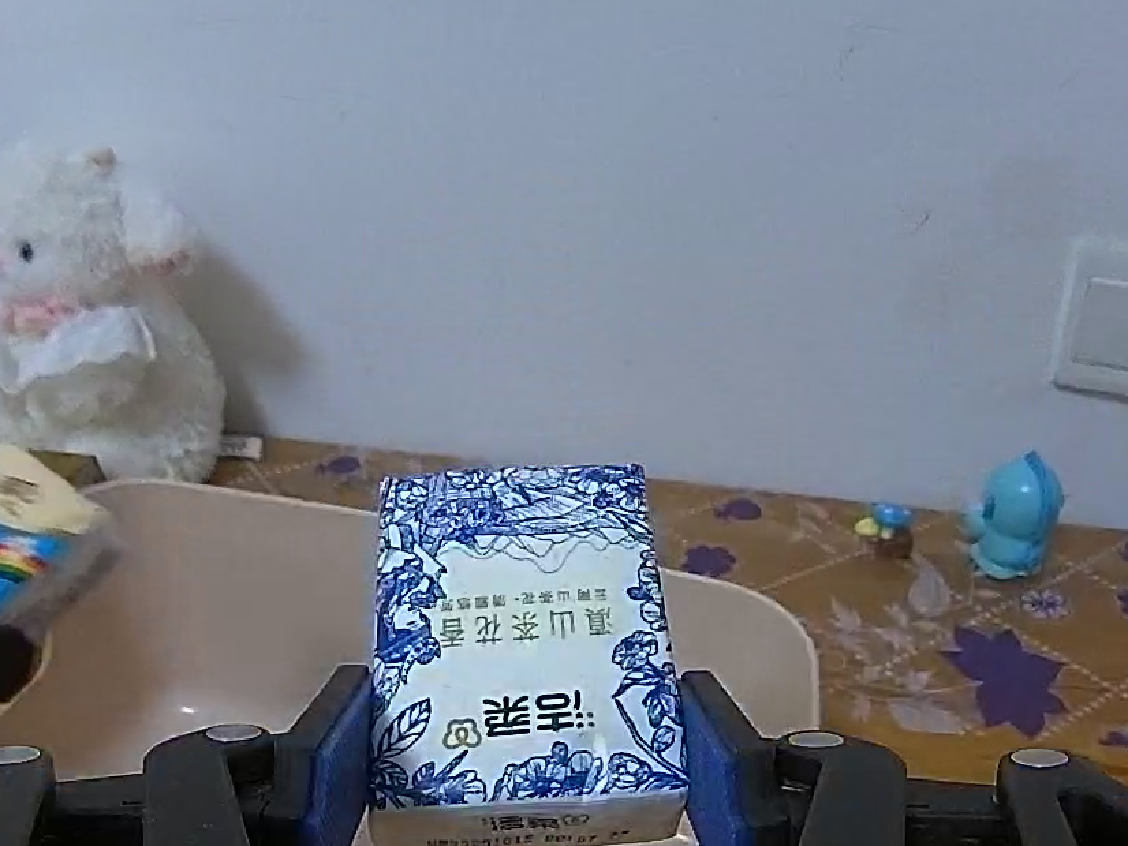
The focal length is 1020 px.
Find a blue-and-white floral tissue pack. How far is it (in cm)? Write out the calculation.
Position in the image: (523, 687)
Endpoints: (374, 661), (669, 655)
Span in pixels = √((669 - 374)² + (661 - 655)²) = 295 px
Physical span ≈ 4.0 cm
Depth = focal length × physical span / span in pixels = 1020 × 4.0 / 295 = 13.8 cm
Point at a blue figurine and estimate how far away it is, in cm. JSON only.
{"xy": [1016, 509], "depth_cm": 49.9}
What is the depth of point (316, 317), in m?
0.628
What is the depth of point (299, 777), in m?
0.101
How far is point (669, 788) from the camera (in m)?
0.124
